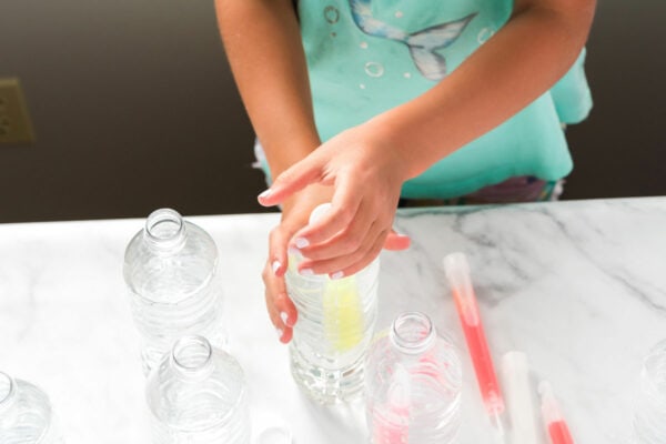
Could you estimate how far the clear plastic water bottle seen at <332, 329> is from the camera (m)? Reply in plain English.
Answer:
Its depth is about 1.026 m.
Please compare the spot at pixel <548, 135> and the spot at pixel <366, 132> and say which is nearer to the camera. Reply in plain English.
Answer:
The spot at pixel <366, 132> is closer.
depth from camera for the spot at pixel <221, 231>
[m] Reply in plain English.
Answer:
About 1.155 m.
